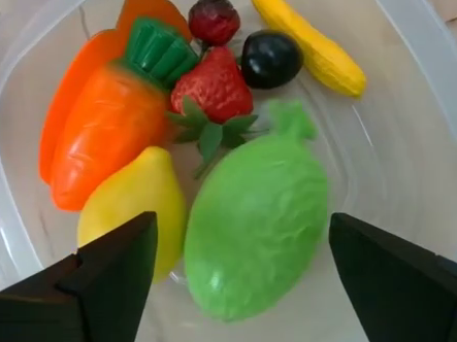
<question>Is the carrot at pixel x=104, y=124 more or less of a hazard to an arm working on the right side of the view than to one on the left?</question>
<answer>Less.</answer>
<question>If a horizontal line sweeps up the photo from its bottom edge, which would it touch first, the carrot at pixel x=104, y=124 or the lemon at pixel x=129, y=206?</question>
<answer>The lemon.</answer>
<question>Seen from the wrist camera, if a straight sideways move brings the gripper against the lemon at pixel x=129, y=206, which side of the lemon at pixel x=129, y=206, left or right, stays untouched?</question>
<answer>Left.</answer>
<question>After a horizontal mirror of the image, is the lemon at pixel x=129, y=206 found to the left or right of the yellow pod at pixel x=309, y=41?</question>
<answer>Right.</answer>
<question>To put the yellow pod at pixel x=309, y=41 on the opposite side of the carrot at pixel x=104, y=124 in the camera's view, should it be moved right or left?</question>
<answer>Left.</answer>
